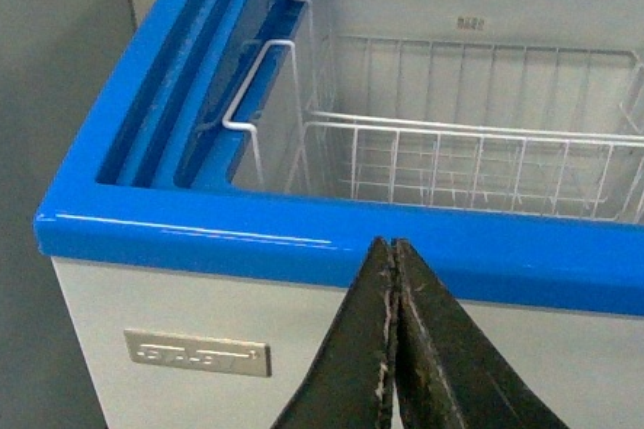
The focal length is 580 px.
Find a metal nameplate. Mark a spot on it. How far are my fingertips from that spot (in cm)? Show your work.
Where the fingertips would meet: pixel (386, 259), depth ~ 10.2 cm
Metal nameplate: pixel (234, 357), depth ~ 27.5 cm
Forward = object depth - fingertip depth = 27.5 - 10.2 = 17.3 cm
Right of the fingertips ~ -5.7 cm
Down from the fingertips ~ 8.3 cm
Distance = sqrt(forward**2 + right**2 + down**2) = sqrt(17.3**2 + (-5.7)**2 + 8.3**2) = 20.0 cm
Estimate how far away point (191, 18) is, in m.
0.360
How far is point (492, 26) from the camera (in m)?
0.711
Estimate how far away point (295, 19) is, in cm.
50.4
